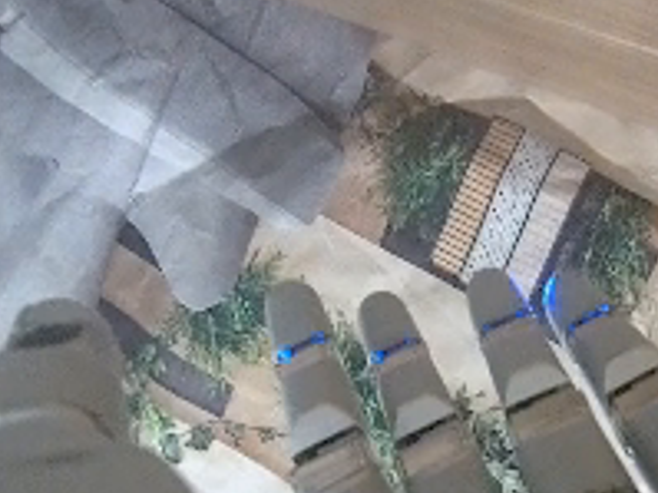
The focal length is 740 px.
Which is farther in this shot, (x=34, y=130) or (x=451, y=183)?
(x=34, y=130)

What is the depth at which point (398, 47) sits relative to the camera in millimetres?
637

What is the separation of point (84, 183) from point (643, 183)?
0.525 metres

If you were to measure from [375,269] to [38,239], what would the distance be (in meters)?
0.368

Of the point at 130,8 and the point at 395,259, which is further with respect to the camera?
the point at 130,8

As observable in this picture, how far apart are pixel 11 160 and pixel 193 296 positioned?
0.811 feet

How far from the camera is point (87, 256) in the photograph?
0.789 meters

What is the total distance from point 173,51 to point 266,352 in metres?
0.272

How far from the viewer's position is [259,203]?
0.672 meters

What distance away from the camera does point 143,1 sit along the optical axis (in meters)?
0.760

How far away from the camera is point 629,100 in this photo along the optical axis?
1.653 ft

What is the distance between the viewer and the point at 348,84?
0.662m

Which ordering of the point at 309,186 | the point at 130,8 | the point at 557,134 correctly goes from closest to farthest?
1. the point at 557,134
2. the point at 309,186
3. the point at 130,8

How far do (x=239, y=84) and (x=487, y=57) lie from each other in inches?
9.80

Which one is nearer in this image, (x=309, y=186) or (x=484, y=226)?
(x=484, y=226)

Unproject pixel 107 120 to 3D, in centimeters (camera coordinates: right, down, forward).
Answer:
(-19.8, -10.2, 77.3)

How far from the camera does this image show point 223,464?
0.664 m

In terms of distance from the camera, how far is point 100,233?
2.572 feet

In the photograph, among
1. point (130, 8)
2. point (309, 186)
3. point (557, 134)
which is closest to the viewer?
point (557, 134)

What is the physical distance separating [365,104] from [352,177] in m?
0.060

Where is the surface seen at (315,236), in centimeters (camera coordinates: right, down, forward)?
(-0.6, -0.5, 64.2)

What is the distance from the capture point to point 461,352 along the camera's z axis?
1.908 ft

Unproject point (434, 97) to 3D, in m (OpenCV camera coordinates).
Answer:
(0.091, -0.109, 0.619)
